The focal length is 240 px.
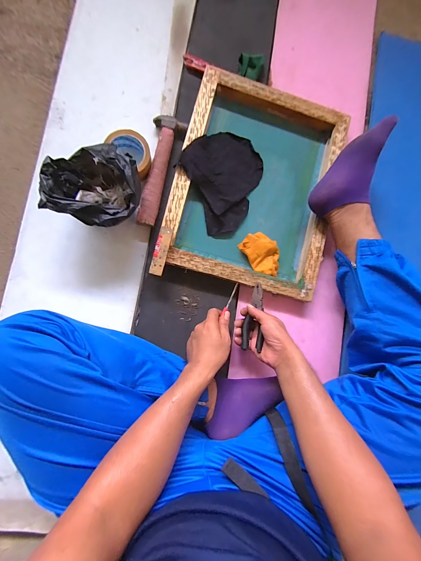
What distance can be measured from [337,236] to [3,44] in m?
0.847

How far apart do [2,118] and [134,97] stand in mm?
289

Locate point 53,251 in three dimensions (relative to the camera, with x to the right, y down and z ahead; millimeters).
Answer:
(-339, -62, 529)

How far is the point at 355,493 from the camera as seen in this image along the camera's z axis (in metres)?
0.308

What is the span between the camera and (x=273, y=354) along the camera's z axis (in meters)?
0.475

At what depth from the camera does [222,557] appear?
26.1 cm

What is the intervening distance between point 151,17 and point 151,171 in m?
0.380

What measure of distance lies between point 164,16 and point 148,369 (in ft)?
2.646

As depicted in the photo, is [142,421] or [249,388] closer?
[142,421]

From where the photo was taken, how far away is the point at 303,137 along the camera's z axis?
24.21 inches

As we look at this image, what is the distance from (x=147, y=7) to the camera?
57.8 cm

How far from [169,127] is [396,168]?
22.07 inches

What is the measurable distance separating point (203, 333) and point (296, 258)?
0.302 metres

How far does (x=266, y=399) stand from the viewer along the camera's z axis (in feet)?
1.693

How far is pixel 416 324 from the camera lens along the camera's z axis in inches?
16.85

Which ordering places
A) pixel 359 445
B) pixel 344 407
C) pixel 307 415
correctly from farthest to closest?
pixel 344 407, pixel 307 415, pixel 359 445

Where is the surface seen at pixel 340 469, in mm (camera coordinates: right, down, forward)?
(176, 256, 331)

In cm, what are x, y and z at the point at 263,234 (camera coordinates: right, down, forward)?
(12.9, -11.1, 59.2)

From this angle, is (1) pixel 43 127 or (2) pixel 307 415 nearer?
(2) pixel 307 415

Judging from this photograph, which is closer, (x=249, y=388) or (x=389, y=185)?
(x=249, y=388)

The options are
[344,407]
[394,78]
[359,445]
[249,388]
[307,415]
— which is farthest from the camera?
[394,78]

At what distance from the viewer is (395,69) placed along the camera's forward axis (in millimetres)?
609

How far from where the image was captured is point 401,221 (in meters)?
0.622
